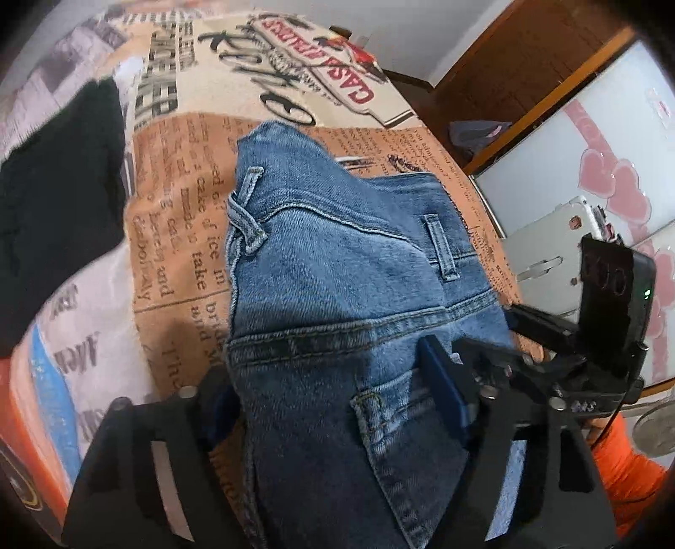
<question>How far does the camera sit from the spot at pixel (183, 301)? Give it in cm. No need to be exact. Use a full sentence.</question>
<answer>The estimated depth of the spot at pixel (183, 301) from the camera is 11 cm.</answer>
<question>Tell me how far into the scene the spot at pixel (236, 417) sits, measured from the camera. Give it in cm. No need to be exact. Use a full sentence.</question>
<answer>The camera is separated from the spot at pixel (236, 417) by 9 cm.</answer>
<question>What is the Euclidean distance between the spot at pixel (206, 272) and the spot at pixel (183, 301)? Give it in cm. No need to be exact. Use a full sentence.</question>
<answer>The straight-line distance between the spot at pixel (206, 272) and the spot at pixel (183, 301) is 2 cm.</answer>
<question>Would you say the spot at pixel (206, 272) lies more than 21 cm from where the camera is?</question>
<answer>nope</answer>
